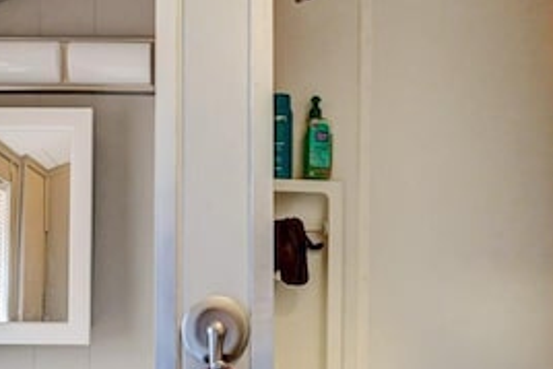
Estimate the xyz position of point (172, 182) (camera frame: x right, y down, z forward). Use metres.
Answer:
(-0.10, 0.00, 0.50)

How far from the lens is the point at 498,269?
109cm

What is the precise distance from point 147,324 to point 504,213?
794 millimetres

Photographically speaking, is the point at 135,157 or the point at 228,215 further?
the point at 135,157

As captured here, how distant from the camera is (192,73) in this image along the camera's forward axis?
52 cm

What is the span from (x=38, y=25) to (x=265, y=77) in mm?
988

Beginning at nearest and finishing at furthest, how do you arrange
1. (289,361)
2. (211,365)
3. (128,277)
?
(211,365), (289,361), (128,277)

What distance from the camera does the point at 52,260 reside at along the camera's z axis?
3.88 feet

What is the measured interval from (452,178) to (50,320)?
912 mm

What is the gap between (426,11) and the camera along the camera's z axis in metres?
1.16

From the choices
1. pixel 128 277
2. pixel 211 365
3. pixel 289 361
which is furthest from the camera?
pixel 128 277

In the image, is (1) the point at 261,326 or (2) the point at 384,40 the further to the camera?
(2) the point at 384,40

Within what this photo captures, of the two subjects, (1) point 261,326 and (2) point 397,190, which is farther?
(2) point 397,190

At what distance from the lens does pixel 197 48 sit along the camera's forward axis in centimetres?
53

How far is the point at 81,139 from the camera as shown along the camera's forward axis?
124 centimetres

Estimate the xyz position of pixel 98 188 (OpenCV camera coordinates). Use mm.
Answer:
(-443, 12, 1267)

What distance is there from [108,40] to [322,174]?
0.62 metres

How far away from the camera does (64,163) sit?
1.22 metres

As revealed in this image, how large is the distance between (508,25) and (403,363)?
2.20 feet

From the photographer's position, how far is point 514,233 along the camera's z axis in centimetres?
111

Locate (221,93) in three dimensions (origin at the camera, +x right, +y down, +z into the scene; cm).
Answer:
(-6, -8, 53)

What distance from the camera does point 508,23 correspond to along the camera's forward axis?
3.84 feet

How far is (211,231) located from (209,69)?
155 mm
